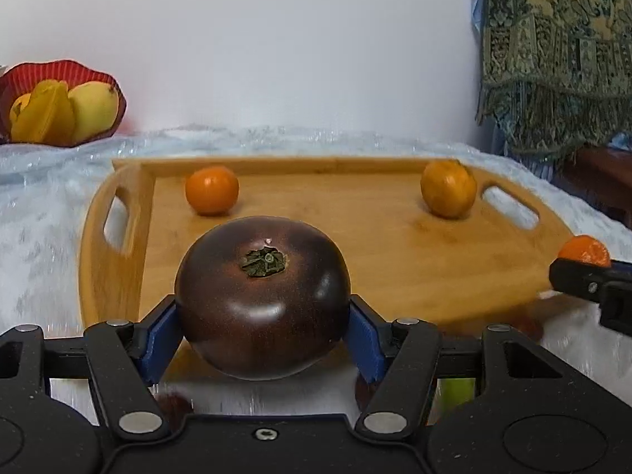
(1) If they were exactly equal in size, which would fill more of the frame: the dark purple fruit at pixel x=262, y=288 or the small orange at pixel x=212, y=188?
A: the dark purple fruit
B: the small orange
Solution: A: the dark purple fruit
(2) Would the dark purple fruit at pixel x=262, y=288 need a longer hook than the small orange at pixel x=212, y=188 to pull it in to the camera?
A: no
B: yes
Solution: A: no
